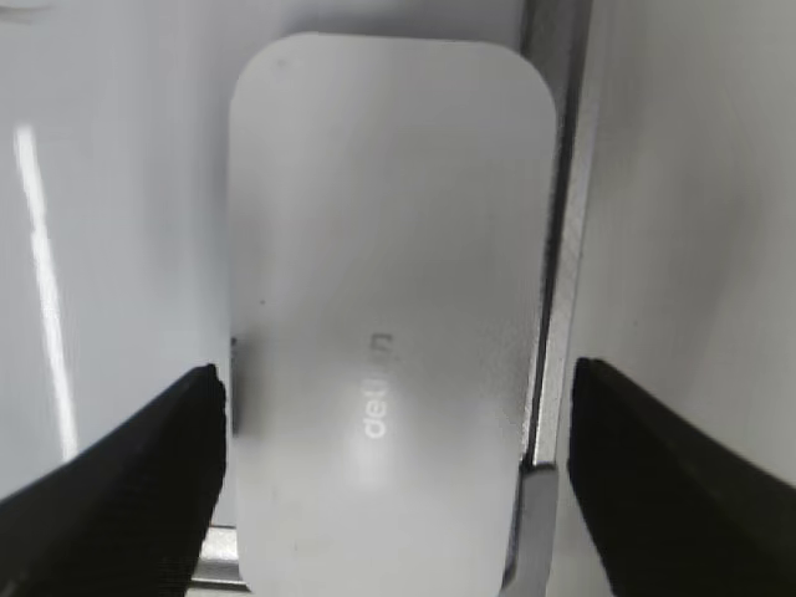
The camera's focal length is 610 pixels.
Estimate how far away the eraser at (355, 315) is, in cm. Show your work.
Real size ~ 6.1 cm
Edges: (233, 315), (536, 315)
Size in the image = 536 - 233 = 303 px
Depth = focal length * real size / size in the image = 610 * 6.1 / 303 = 12.3 cm
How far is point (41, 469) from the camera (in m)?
0.174
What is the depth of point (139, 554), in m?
0.083
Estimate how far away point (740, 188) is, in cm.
14.8
